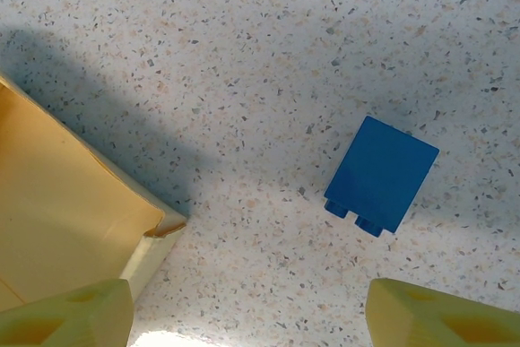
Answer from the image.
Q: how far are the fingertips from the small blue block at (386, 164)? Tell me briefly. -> The small blue block at (386, 164) is located 82 millimeters from the end effector's fingertips.
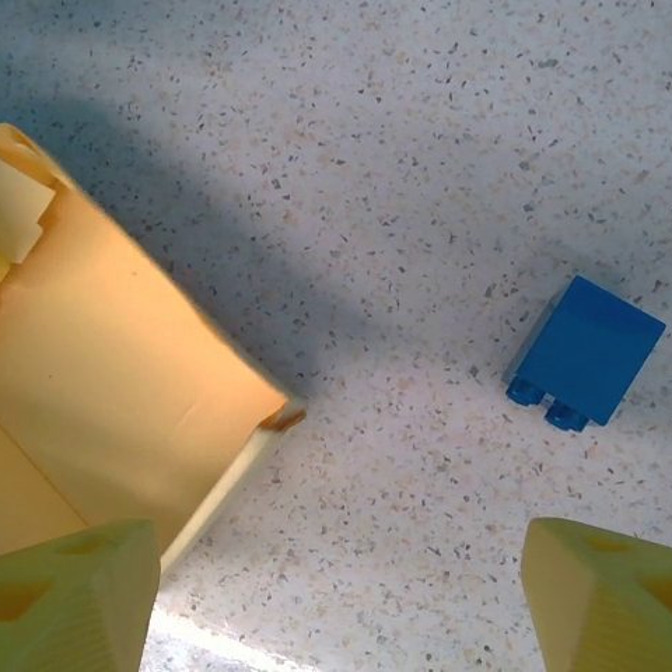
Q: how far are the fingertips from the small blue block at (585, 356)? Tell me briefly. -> The small blue block at (585, 356) is located 117 millimeters from the end effector's fingertips.
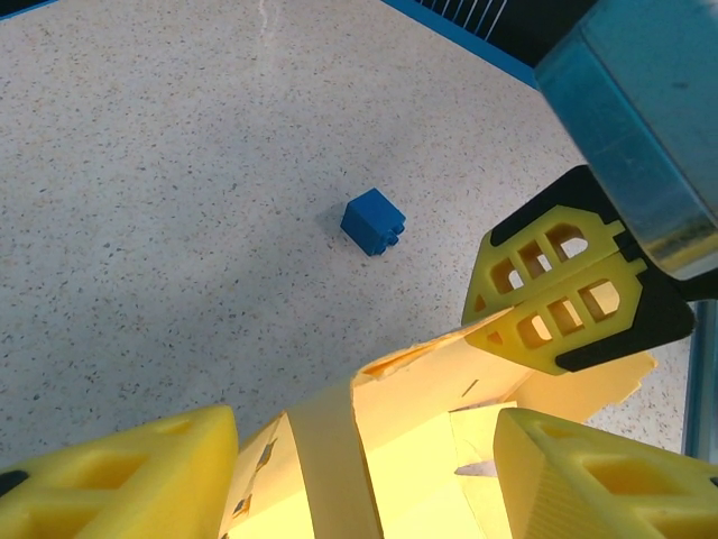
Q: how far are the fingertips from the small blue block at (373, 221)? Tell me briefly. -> The small blue block at (373, 221) is located 262 millimeters from the end effector's fingertips.
